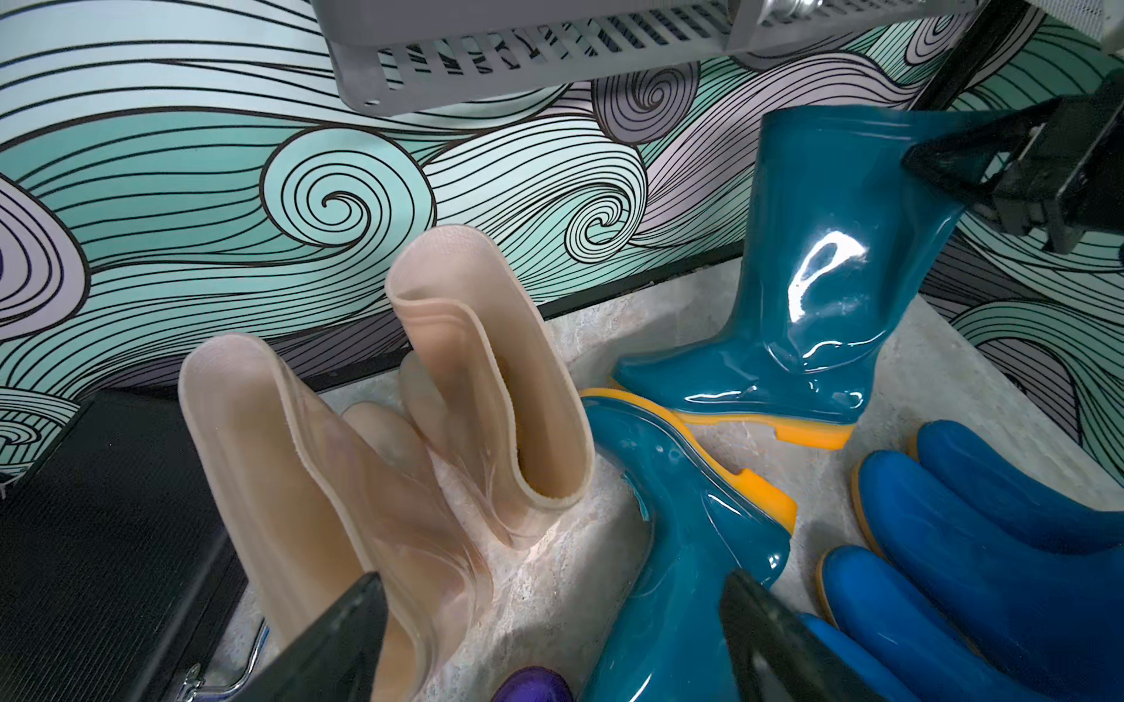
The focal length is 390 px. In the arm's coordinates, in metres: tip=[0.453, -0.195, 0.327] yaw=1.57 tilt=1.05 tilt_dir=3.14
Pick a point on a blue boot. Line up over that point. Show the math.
Blue boot: at (723, 520)
Going straight down, the gripper lands at: (550, 619)
Offset right in the image ≈ 0.155 m
Offset up in the image ≈ 0.070 m
Image right, in the arm's axes = (cos(yaw), sin(yaw)) = (cos(1.57), sin(1.57)) = (0.001, 1.000)
Image up, in the arm's axes = (-sin(yaw), cos(yaw)) = (-1.000, 0.001)
Move = offset right × image right + offset up × image up = 0.155 × (0.001, 1.000) + 0.070 × (-1.000, 0.001) = (-0.070, 0.155) m
Target = tip + move = (0.453, -0.195) + (-0.070, 0.155) = (0.383, -0.040) m
Distance to move = √((-0.070)² + 0.155²) = 0.170 m
Lined up to begin with (within 0.02 m)? 0.170 ≥ 0.02, so no
